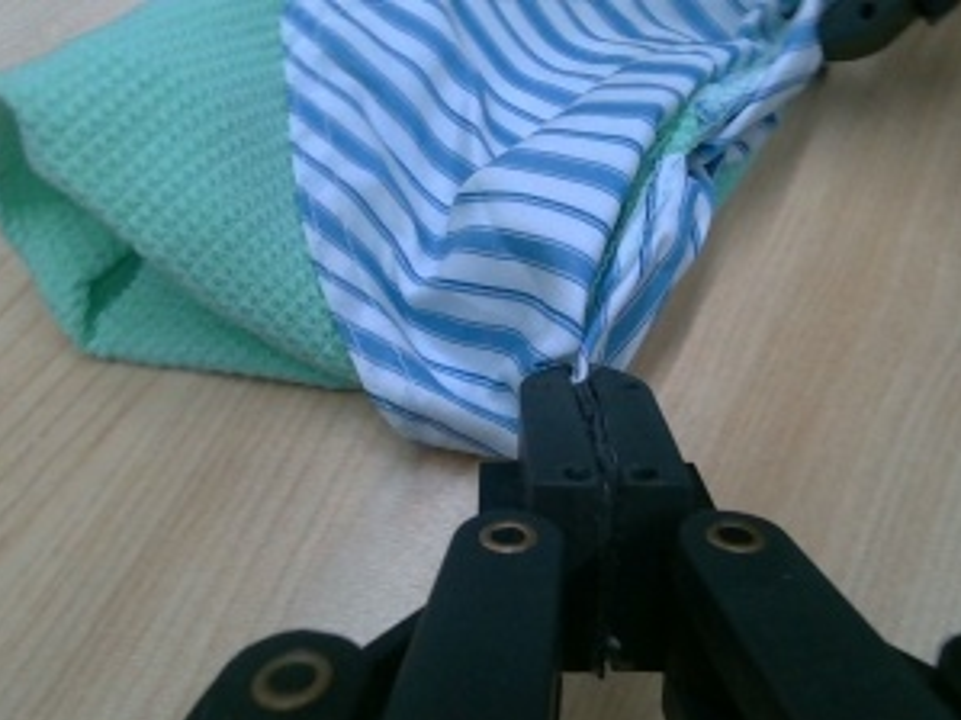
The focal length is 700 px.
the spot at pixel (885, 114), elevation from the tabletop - 0.0 cm
